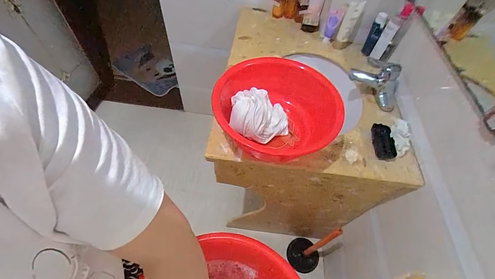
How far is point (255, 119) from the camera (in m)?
0.599
